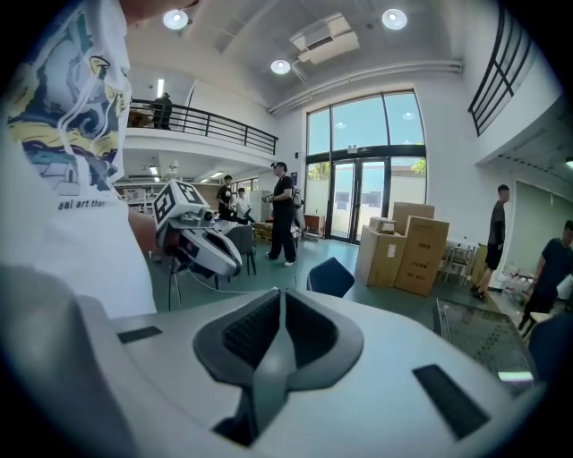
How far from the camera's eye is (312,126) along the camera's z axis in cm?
403.5

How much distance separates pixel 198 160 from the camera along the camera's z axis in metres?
3.572

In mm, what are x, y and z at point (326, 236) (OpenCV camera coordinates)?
(1361, 323, 4310)

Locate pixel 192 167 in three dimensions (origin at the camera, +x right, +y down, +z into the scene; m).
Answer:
(-3.428, -2.212, 4.283)

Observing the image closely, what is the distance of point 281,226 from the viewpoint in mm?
2336

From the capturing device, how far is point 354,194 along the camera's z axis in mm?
3545

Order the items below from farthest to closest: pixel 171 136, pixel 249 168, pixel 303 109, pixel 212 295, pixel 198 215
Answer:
pixel 249 168 → pixel 303 109 → pixel 171 136 → pixel 212 295 → pixel 198 215

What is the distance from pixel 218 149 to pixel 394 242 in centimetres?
452.4

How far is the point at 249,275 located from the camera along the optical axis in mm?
2031

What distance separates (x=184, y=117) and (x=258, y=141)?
2.473 meters

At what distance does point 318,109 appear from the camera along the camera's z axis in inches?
147.22

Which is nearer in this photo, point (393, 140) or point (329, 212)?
point (393, 140)

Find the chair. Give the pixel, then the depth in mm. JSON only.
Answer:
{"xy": [333, 275], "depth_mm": 771}

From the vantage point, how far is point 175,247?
18.2 cm

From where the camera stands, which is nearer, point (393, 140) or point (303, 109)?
point (393, 140)

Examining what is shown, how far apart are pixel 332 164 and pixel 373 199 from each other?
160.5cm

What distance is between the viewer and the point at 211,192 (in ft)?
22.160

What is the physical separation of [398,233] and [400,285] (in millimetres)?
915
